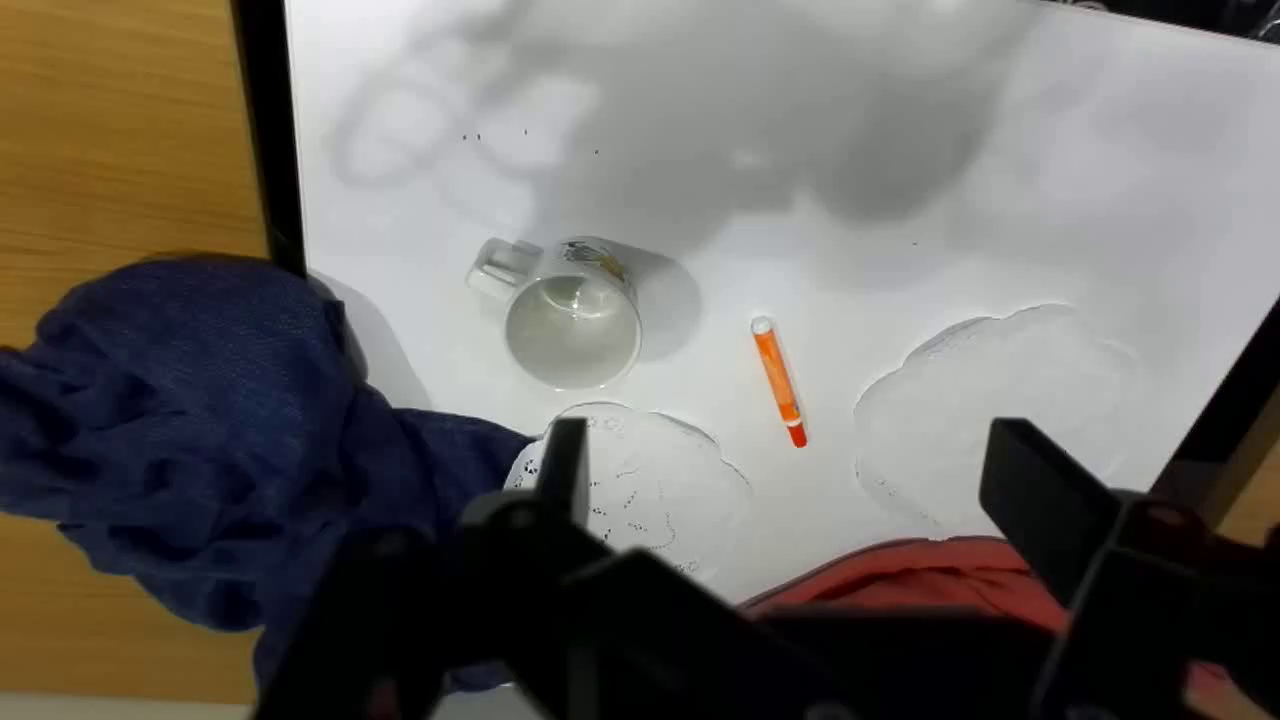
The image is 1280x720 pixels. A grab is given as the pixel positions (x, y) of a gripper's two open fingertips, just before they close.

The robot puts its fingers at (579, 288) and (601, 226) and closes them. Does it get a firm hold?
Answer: Yes

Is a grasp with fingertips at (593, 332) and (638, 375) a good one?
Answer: Yes

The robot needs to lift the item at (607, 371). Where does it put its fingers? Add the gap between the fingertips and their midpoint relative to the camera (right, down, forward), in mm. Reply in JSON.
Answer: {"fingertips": [[524, 231], [558, 294]], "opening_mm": 51, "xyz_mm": [-70, -68, 498]}

